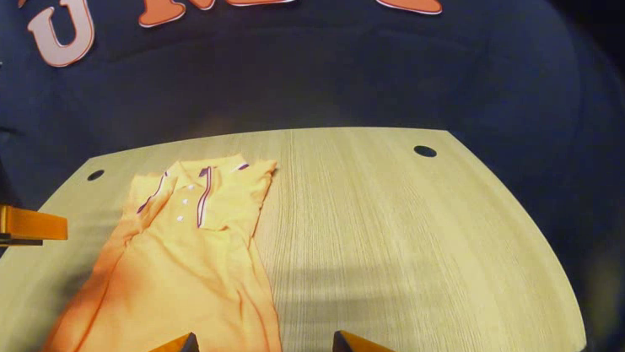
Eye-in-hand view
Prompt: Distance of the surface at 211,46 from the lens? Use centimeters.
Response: 51.3cm from the camera.

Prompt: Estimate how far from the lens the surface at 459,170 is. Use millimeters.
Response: Roughly 502mm.

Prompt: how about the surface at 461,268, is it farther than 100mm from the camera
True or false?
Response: true

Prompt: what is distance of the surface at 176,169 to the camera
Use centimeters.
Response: It's roughly 51.5cm from the lens.

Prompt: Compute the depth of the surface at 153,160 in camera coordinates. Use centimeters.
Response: About 59.3cm.

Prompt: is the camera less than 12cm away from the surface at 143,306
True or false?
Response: false

